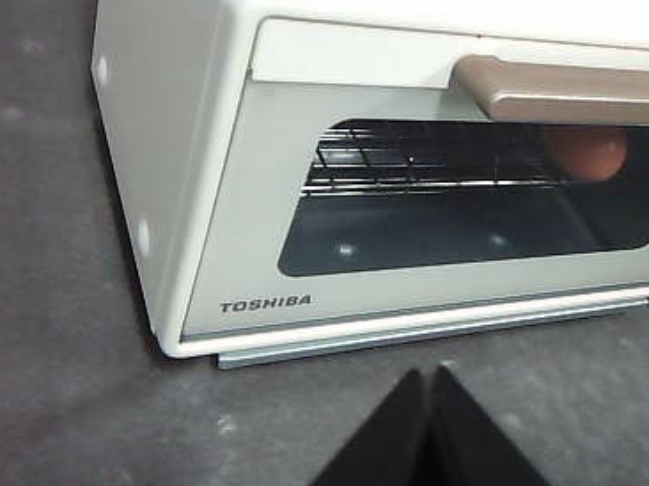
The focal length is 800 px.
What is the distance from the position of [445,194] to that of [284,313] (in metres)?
0.179

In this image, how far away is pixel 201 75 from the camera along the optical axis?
27.4 cm

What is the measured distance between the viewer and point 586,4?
0.988 feet

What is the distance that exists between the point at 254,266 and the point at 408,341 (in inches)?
4.91

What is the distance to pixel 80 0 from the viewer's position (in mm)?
578

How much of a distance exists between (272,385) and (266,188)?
128mm

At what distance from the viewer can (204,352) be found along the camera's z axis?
0.364 metres

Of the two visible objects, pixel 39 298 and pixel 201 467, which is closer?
pixel 201 467

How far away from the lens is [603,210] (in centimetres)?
48.9

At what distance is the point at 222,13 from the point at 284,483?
207 millimetres

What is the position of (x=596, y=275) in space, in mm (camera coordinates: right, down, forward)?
(153, 19, 440)

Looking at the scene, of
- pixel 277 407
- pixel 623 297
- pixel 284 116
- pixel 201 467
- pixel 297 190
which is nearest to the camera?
pixel 284 116

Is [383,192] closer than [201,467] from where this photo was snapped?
No

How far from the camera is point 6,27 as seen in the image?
0.534m

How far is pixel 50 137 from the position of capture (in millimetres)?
475

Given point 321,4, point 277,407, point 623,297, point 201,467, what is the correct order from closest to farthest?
point 321,4 < point 201,467 < point 277,407 < point 623,297

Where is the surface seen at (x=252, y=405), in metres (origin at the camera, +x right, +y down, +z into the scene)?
(-0.032, 0.074, 0.384)

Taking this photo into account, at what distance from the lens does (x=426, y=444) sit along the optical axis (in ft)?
0.346

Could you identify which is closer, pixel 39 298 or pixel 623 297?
pixel 39 298

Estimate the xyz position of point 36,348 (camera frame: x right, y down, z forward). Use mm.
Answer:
(-125, 46, 378)

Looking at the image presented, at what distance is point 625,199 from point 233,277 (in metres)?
0.258

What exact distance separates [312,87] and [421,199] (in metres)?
0.238

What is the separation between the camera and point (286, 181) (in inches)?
11.86
